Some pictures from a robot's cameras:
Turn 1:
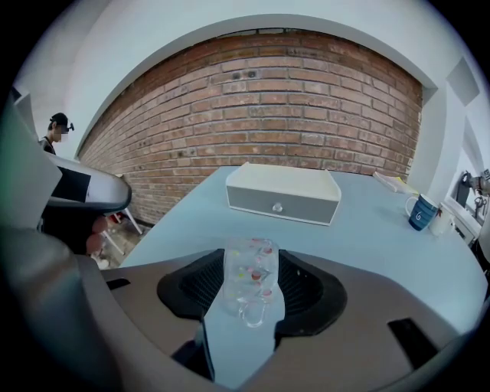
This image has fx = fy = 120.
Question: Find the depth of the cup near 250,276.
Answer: 0.145 m

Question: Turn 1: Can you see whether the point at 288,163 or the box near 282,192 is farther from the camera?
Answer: the point at 288,163

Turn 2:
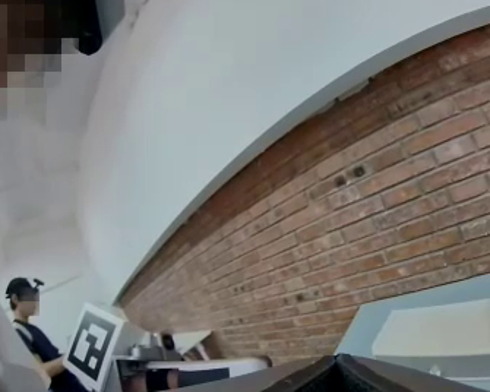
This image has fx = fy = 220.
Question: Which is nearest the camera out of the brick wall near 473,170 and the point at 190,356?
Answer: the brick wall near 473,170

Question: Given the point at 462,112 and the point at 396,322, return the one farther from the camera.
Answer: the point at 462,112

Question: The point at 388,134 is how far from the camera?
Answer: 0.541 m

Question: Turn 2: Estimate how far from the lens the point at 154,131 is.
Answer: 1.185 m

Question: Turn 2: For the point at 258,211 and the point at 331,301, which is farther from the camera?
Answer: the point at 258,211

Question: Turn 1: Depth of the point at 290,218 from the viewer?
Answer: 0.238 m

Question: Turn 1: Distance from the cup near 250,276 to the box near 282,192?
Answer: 0.154 m

